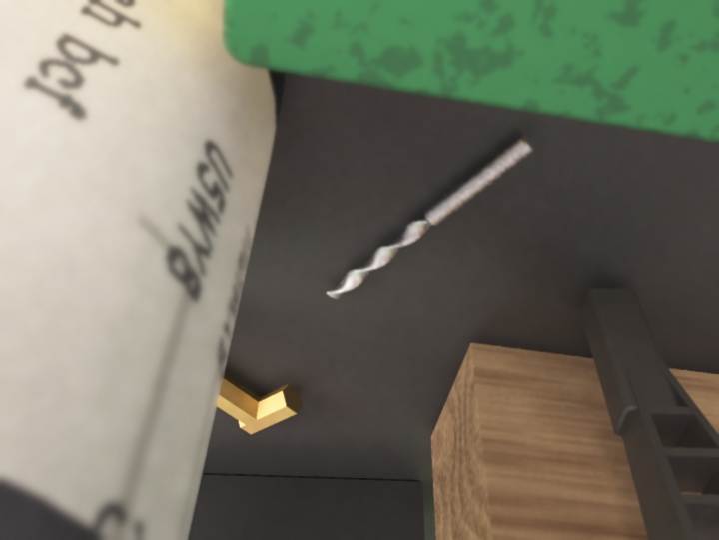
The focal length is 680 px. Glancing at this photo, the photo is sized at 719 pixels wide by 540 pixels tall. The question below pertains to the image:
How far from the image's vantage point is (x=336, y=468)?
0.702 ft

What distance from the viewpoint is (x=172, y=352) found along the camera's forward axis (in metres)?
0.06

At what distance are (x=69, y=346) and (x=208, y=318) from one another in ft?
0.07

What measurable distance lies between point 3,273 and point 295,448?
0.17 metres

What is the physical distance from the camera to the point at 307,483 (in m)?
0.21

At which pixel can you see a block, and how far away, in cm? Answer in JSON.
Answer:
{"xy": [538, 450], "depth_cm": 14.9}

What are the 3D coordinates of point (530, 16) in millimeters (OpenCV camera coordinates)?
(18, -27, 73)

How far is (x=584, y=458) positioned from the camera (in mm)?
149

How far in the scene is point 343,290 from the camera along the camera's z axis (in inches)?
6.05

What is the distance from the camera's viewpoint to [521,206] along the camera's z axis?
0.460 feet

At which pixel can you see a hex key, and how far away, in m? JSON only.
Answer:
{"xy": [256, 406], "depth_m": 0.184}

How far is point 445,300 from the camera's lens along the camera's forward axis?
160 millimetres

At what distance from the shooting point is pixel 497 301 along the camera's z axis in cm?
16.0

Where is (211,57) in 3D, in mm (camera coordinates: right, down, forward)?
(-19, -27, 86)
